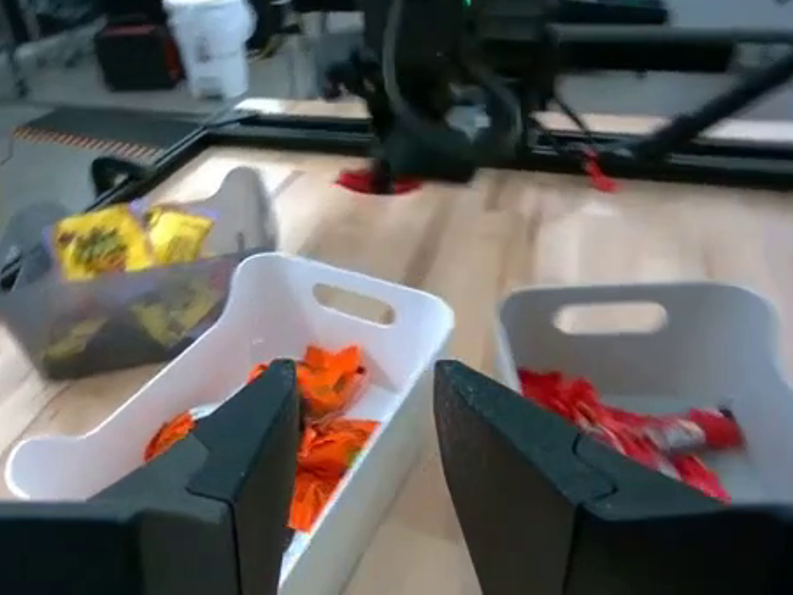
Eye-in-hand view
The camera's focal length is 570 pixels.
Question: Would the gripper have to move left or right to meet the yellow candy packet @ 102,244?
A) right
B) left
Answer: B

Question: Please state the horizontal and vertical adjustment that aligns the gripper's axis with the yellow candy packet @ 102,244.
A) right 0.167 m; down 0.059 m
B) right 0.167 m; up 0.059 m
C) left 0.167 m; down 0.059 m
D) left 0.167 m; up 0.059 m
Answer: C

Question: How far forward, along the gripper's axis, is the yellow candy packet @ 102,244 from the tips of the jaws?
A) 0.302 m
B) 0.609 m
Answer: A

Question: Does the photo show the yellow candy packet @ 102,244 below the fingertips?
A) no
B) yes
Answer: A

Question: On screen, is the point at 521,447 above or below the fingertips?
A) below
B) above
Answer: A

